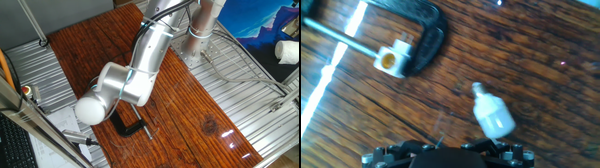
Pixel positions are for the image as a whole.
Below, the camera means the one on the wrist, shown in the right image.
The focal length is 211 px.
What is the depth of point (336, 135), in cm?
41.2
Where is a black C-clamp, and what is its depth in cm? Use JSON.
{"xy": [429, 40], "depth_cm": 36.6}
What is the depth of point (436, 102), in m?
0.384
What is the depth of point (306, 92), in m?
0.418
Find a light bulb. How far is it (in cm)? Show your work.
Position in the image: (492, 114)
Edge pixels: (475, 82), (503, 135)
Apparent size = sqrt((503 - 475)**2 + (135 - 82)**2) = 60 px
Real size ~ 9.6 cm
Depth = focal length * real size / apparent size = 211 * 9.6 / 60 = 33.8 cm
